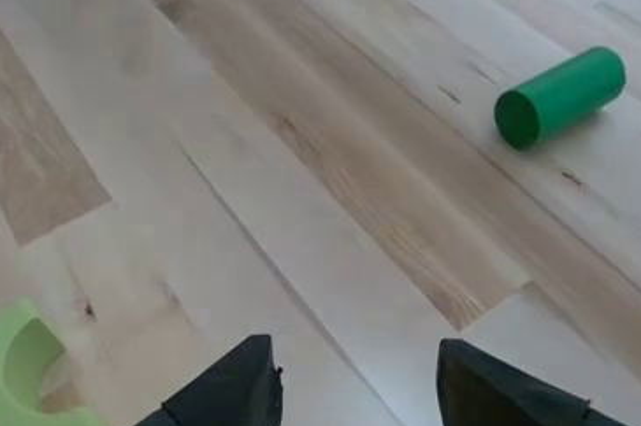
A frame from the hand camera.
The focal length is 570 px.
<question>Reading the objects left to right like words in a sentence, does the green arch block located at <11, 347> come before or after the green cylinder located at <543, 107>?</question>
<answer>Before.</answer>
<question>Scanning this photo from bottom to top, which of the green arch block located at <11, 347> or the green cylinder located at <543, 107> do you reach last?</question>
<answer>The green cylinder.</answer>
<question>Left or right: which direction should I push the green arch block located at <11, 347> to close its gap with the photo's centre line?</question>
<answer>Right.</answer>
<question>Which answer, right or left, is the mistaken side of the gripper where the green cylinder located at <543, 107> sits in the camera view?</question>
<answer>Left.</answer>
